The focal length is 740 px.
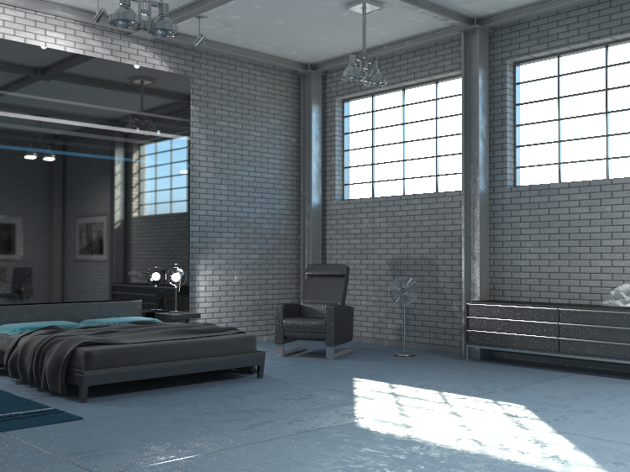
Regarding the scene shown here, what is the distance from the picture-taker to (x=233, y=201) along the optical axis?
1015 centimetres

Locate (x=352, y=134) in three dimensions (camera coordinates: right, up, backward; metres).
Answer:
(0.54, 1.47, -10.89)

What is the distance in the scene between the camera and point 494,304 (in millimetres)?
8842

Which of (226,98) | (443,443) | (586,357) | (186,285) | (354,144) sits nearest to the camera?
(443,443)

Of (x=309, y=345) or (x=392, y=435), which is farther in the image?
(x=309, y=345)

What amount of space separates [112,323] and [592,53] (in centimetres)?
602

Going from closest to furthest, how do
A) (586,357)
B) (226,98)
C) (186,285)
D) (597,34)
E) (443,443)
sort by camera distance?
1. (443,443)
2. (586,357)
3. (597,34)
4. (186,285)
5. (226,98)

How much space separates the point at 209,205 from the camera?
9869 millimetres

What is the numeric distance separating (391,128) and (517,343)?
3.67 metres

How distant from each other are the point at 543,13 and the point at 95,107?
17.0 feet

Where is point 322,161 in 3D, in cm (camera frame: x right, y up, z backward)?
(12, 110, -1103)

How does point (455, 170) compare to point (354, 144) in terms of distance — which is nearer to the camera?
point (455, 170)

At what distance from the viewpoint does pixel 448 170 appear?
31.7 ft

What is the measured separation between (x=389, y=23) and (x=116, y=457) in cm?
644

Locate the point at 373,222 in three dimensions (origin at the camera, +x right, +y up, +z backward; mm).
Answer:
(801, 179, -10295)

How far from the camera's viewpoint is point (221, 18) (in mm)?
8783

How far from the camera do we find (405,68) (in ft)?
32.7

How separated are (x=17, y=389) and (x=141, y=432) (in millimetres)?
2151

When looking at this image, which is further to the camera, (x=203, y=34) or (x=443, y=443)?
(x=203, y=34)

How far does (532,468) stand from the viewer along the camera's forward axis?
13.7 feet

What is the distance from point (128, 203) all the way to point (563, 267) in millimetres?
5043

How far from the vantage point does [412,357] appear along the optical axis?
8834 mm

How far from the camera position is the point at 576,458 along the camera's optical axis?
4.38 metres
